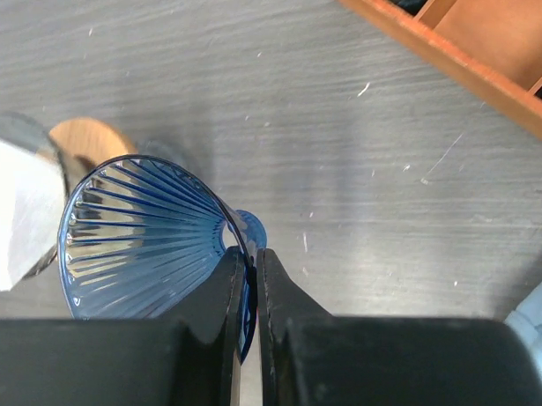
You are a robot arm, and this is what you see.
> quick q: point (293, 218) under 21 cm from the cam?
no
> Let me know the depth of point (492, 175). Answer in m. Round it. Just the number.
0.28
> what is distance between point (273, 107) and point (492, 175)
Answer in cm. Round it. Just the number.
18
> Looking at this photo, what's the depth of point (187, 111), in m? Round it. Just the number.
0.38
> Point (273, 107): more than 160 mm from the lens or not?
yes
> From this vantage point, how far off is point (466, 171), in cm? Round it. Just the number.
29
